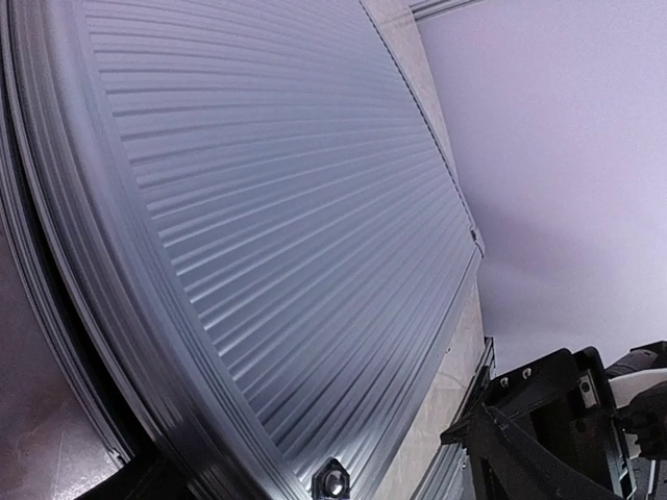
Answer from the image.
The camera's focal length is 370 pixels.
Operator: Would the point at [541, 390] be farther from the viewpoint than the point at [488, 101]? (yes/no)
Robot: No.
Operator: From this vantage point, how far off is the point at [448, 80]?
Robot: That's 69.9 cm.
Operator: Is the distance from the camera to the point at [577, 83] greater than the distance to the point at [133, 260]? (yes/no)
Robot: Yes.
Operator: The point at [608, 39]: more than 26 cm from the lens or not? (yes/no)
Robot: Yes.
